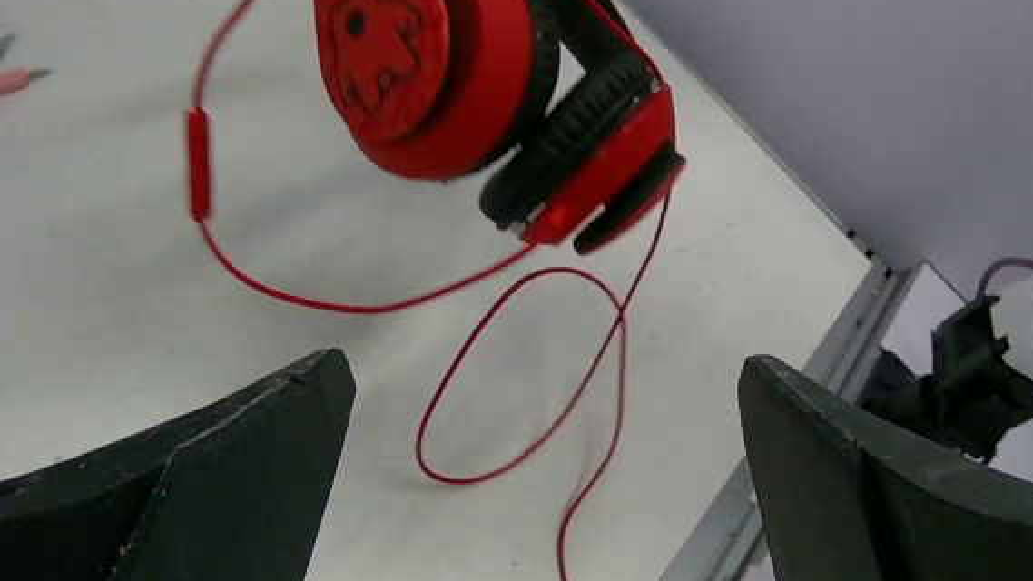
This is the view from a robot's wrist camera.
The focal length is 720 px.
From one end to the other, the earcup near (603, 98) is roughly 0.083 m.
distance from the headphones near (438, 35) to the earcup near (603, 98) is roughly 0.064 m
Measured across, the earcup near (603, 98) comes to 0.020 m.
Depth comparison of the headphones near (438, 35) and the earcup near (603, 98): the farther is the earcup.
